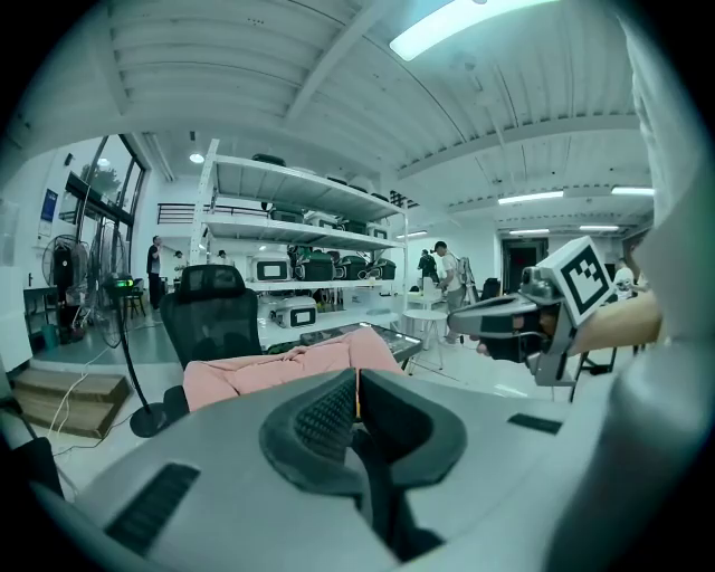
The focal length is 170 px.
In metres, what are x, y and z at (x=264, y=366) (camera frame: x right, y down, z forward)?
(-0.266, 0.235, 0.421)

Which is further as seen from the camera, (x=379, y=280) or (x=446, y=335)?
(x=446, y=335)

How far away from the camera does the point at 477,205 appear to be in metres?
3.311

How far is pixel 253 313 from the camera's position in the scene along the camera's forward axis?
0.920m

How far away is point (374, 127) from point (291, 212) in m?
1.644

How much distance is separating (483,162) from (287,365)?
3516 millimetres

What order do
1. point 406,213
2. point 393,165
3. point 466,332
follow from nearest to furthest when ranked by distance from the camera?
point 466,332 < point 406,213 < point 393,165

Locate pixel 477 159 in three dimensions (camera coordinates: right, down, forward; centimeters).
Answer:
(189.9, -199.3, 196.0)

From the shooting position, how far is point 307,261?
4.590 ft

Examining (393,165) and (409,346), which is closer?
(409,346)

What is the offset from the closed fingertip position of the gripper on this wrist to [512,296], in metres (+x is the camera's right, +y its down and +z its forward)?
(0.203, -0.038, 0.072)

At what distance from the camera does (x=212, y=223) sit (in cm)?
85.7

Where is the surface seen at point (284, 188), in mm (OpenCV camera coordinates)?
(-661, -879, 1340)

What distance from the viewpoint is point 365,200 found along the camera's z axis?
164.9 centimetres

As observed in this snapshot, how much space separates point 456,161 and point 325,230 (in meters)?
2.251

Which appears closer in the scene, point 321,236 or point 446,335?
point 321,236

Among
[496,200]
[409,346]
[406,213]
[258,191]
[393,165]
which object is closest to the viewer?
[409,346]

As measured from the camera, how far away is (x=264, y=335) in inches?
45.44

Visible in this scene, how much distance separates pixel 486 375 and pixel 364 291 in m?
1.844

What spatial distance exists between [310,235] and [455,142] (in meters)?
2.387

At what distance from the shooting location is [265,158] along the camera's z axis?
1140 millimetres

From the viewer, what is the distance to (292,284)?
3.877ft

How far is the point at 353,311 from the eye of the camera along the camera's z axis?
2.114m

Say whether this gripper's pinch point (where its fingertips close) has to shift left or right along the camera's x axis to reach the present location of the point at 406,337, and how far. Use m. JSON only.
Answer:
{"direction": "right", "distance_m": 0.342}

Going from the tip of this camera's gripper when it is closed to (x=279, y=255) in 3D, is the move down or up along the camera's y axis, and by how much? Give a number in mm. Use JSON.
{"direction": "up", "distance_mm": 298}

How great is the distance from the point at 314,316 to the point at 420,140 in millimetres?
2656

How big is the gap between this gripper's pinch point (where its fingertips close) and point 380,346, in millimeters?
549
